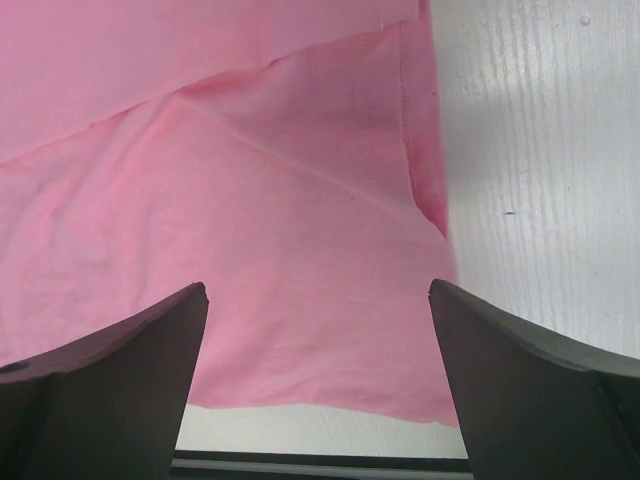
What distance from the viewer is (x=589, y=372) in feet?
0.204

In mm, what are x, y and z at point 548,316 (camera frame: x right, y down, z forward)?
(124, 39, 211)

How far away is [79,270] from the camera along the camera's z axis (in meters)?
0.292

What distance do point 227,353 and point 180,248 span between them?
0.087 meters

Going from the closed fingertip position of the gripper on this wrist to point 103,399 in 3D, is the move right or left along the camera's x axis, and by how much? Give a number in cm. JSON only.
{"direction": "left", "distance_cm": 4.4}

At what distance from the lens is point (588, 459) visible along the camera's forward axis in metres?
0.066

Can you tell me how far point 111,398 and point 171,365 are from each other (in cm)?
3.1

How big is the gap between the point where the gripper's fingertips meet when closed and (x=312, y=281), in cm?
9.2

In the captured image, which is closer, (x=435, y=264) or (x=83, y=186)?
(x=435, y=264)

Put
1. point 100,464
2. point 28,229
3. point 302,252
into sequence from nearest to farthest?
point 100,464, point 302,252, point 28,229

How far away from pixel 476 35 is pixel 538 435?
0.156 m

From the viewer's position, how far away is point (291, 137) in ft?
0.667

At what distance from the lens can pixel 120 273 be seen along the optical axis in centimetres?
28.2

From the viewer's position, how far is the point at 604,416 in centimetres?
5.8

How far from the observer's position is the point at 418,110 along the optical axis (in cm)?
18.3

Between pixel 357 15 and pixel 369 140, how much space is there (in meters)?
0.055

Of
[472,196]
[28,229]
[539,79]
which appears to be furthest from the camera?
[28,229]

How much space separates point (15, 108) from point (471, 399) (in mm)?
297

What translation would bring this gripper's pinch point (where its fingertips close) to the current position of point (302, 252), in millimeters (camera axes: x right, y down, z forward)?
(-10, -13, 84)

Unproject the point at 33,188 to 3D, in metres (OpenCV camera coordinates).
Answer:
(-0.199, -0.039, 0.267)

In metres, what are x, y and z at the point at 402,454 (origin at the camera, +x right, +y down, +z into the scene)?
(0.061, 0.157, 0.292)

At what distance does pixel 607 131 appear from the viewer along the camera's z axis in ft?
0.549

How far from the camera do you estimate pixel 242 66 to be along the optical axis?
0.193 m

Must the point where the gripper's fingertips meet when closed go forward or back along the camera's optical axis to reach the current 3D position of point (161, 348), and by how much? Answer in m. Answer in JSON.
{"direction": "back", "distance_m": 0.041}

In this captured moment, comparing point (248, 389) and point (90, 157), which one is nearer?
point (90, 157)

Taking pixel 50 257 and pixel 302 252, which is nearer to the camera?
pixel 302 252

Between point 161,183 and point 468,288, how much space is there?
7.54 inches
